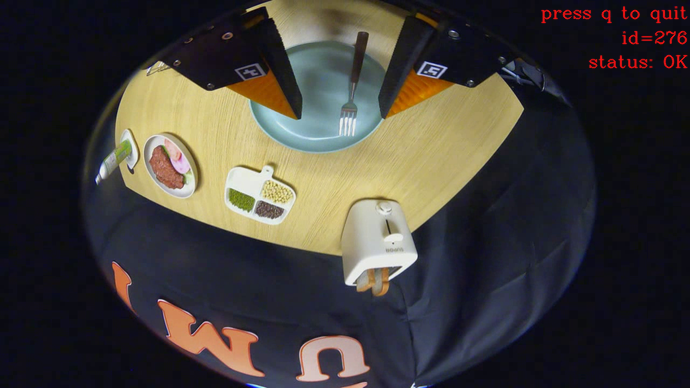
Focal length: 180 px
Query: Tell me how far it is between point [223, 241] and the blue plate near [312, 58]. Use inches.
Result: 26.2 in
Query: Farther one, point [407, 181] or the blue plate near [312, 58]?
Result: Point [407, 181]
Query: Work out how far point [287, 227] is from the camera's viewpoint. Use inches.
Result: 19.3 in
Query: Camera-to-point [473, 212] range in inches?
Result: 27.5 in
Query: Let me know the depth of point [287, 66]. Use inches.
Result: 3.4 in
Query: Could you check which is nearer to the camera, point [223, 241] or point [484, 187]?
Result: Point [223, 241]
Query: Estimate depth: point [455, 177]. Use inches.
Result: 14.6 in
